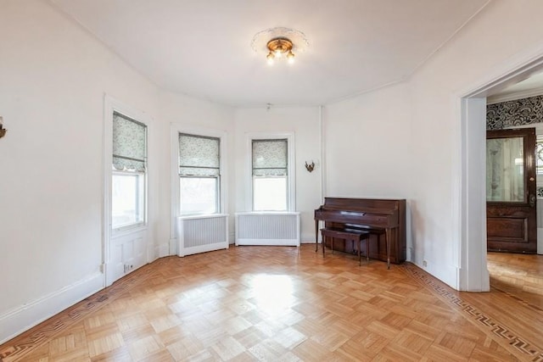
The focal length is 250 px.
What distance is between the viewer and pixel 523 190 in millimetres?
4477

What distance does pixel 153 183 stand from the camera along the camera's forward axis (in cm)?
417

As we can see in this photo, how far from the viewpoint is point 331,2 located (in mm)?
2326

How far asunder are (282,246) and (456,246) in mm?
2922

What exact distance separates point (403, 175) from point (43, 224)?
15.2ft

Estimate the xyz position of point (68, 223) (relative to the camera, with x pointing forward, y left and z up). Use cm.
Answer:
(258, 206, -43)

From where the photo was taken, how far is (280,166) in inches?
214

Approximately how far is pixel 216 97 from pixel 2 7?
117 inches

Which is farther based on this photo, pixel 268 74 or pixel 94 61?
pixel 268 74

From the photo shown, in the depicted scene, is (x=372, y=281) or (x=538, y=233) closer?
(x=372, y=281)

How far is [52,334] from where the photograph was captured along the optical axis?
2.10 m

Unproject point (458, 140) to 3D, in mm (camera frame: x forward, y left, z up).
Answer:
(2883, -2115, 460)

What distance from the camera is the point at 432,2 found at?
2.34 meters

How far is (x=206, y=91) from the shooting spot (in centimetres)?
452

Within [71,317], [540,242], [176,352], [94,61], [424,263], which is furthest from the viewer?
[540,242]

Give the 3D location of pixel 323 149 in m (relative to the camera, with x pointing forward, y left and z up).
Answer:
(5.27, -1.08, 0.65)

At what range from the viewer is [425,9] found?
243 cm

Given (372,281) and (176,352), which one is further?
(372,281)

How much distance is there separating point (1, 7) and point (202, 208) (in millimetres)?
3583

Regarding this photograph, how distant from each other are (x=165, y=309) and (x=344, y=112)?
437cm

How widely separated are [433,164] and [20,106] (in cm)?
445

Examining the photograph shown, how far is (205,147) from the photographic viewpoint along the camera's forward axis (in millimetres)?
5012

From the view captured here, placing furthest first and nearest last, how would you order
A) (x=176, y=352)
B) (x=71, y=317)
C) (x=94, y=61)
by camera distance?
(x=94, y=61) → (x=71, y=317) → (x=176, y=352)
